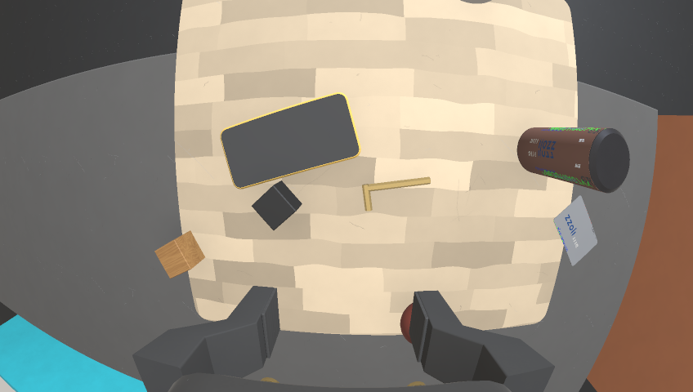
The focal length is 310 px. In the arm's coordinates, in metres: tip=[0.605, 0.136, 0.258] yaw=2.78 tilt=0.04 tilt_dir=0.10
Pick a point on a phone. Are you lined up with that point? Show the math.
Phone: pixel (291, 140)
Where the gripper would land: (354, 206)
Gap right in the image ≈ -0.068 m
Gap up in the image ≈ 0.070 m
Image right, in the arm's axes = (cos(yaw), sin(yaw)) = (cos(2.78), sin(2.78)) = (-0.935, 0.354)
Image up, in the arm's axes = (-sin(yaw), cos(yaw)) = (-0.354, -0.935)
Move = gap right · image right + gap up · image up = -0.068 · (-0.935, 0.354) + 0.070 · (-0.354, -0.935) = (0.039, -0.090) m
New position = tip + move = (0.605, 0.136) + (0.039, -0.090) = (0.644, 0.046) m
Distance to move = √(0.039² + (-0.090)²) = 0.098 m
Lined up (within 0.02 m)? 0.098 ≥ 0.02, so no
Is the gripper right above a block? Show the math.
Block: pixel (276, 205)
Where the gripper would land: (354, 206)
Gap right in the image ≈ -0.078 m
Gap up in the image ≈ 0.007 m
Image right, in the arm's axes = (cos(yaw), sin(yaw)) = (cos(2.78), sin(2.78)) = (-0.935, 0.354)
Image up, in the arm's axes = (-sin(yaw), cos(yaw)) = (-0.354, -0.935)
Move = gap right · image right + gap up · image up = -0.078 · (-0.935, 0.354) + 0.007 · (-0.354, -0.935) = (0.070, -0.034) m
New position = tip + move = (0.605, 0.136) + (0.070, -0.034) = (0.675, 0.102) m
Distance to move = √(0.070² + (-0.034)²) = 0.078 m
Lined up (within 0.02 m)? 0.078 ≥ 0.02, so no
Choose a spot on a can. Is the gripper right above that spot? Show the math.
Can: pixel (576, 155)
Where the gripper would land: (354, 206)
Gap right in the image ≈ 0.182 m
Gap up in the image ≈ 0.074 m
Image right, in the arm's axes = (cos(yaw), sin(yaw)) = (cos(2.78), sin(2.78)) = (-0.935, 0.354)
Image up, in the arm's axes = (-sin(yaw), cos(yaw)) = (-0.354, -0.935)
Move = gap right · image right + gap up · image up = 0.182 · (-0.935, 0.354) + 0.074 · (-0.354, -0.935) = (-0.196, -0.005) m
New position = tip + move = (0.605, 0.136) + (-0.196, -0.005) = (0.409, 0.131) m
Distance to move = √((-0.196)² + (-0.005)²) = 0.196 m
Lined up (within 0.02 m)? 0.196 ≥ 0.02, so no
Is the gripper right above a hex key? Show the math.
Hex key: pixel (388, 186)
Where the gripper would land: (354, 206)
Gap right in the image ≈ 0.034 m
Gap up in the image ≈ 0.025 m
Image right, in the arm's axes = (cos(yaw), sin(yaw)) = (cos(2.78), sin(2.78)) = (-0.935, 0.354)
Image up, in the arm's axes = (-sin(yaw), cos(yaw)) = (-0.354, -0.935)
Move = gap right · image right + gap up · image up = 0.034 · (-0.935, 0.354) + 0.025 · (-0.354, -0.935) = (-0.041, -0.011) m
New position = tip + move = (0.605, 0.136) + (-0.041, -0.011) = (0.564, 0.125) m
Distance to move = √((-0.041)² + (-0.011)²) = 0.042 m
Lined up (within 0.02 m)? 0.042 ≥ 0.02, so no
